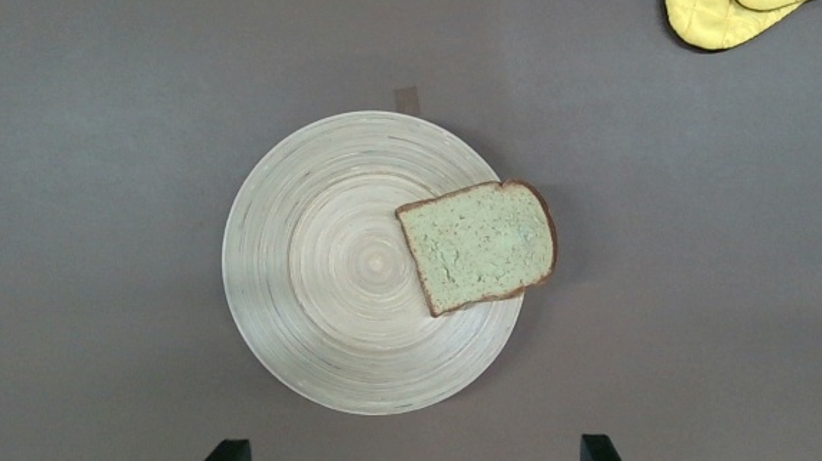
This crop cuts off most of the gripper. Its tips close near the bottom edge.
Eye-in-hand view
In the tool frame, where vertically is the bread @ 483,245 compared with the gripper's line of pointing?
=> Just 0.9 inches up.
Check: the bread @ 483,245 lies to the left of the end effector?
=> no
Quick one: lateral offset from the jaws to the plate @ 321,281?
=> 5.0 inches left, more or less.
